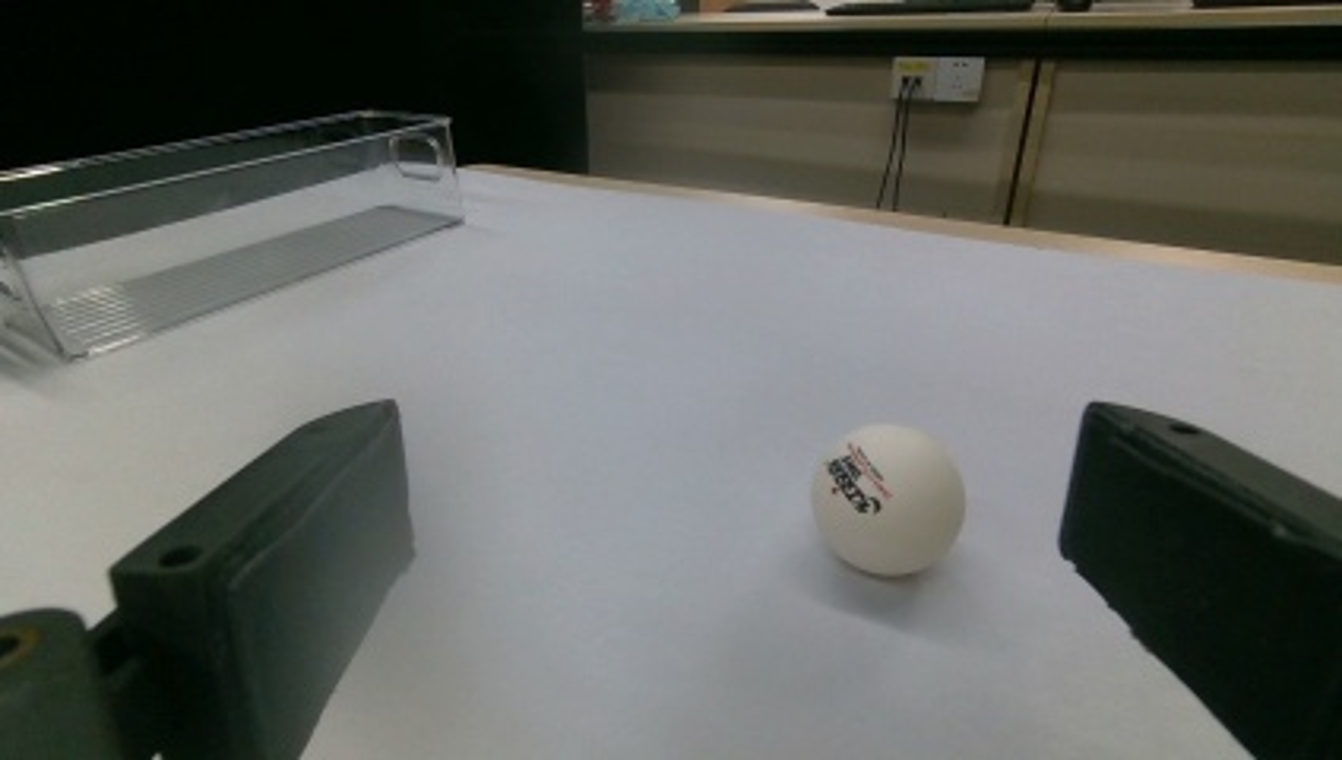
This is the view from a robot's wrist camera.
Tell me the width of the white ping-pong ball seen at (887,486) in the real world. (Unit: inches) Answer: 1.5 inches or so.
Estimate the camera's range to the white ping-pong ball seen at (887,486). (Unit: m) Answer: It's roughly 0.172 metres from the lens.
